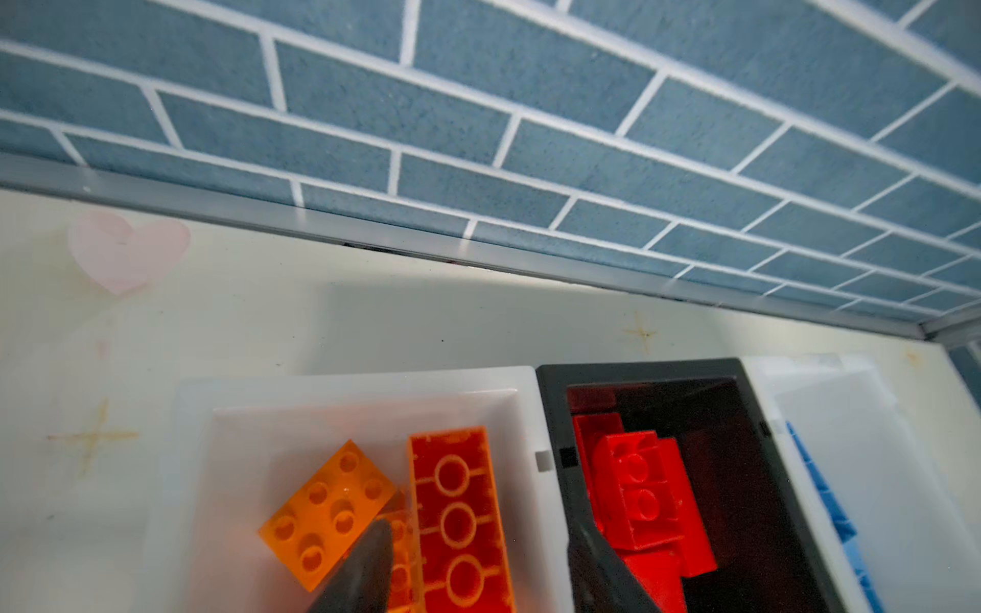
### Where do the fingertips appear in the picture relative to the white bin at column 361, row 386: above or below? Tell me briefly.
The fingertips appear below the white bin at column 361, row 386 in the picture.

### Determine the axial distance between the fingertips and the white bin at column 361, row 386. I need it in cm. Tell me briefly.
Estimated 3.5 centimetres.

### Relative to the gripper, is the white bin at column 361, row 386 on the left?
Yes

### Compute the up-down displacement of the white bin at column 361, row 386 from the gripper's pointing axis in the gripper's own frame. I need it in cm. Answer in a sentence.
I'd say 1.8 centimetres up.

